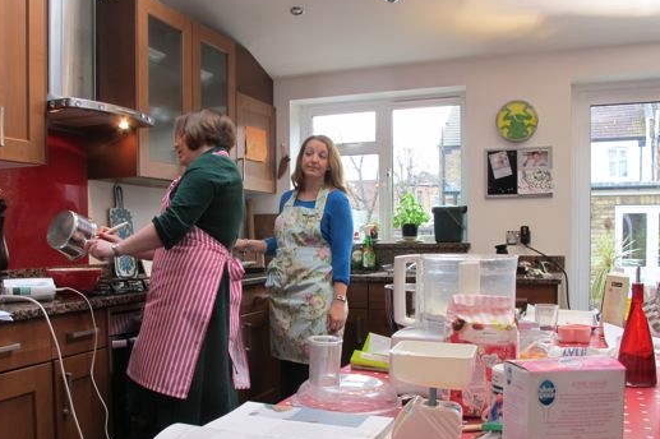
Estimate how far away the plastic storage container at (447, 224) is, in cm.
377.3
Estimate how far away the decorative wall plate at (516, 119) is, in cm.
361.3
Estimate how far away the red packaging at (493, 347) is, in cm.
108.6
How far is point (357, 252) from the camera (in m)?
3.975
